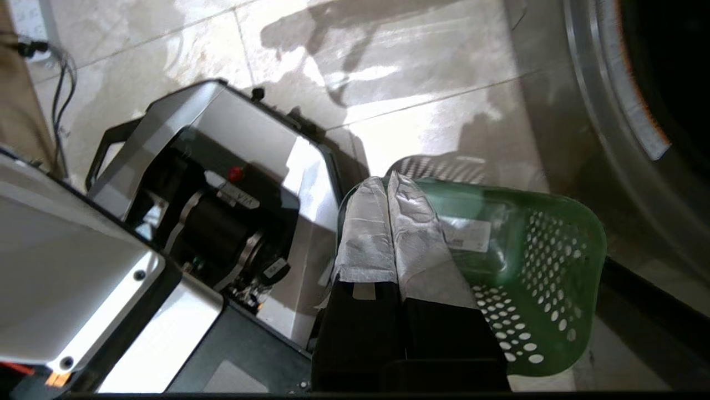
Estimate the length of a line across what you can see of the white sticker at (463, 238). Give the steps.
Physical span ≈ 7.1 cm
Endpoints: (462, 249), (466, 219)
Span in the image = √((466 − 462)² + (249 − 219)²) = 30 px
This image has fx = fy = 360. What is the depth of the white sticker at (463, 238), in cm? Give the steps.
Depth = focal length × physical span / span in the image = 360 × 7.1 / 30 = 85.2 cm
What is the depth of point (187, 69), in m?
0.891
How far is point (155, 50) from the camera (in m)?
0.900
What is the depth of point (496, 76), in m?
0.758
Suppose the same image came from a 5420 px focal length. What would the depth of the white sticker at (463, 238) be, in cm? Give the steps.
Depth = focal length × physical span / span in the image = 5420 × 7.1 / 30 = 1282.7 cm
